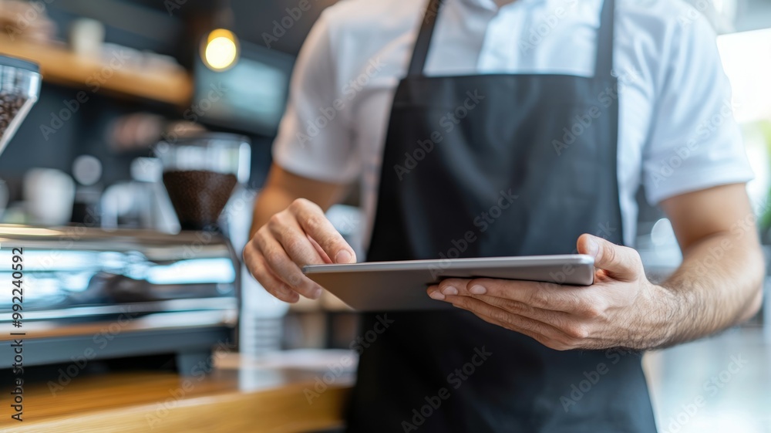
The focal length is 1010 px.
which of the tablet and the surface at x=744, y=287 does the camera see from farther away the surface at x=744, y=287
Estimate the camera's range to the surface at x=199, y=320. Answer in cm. 108.6 centimetres
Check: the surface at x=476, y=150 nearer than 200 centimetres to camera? yes
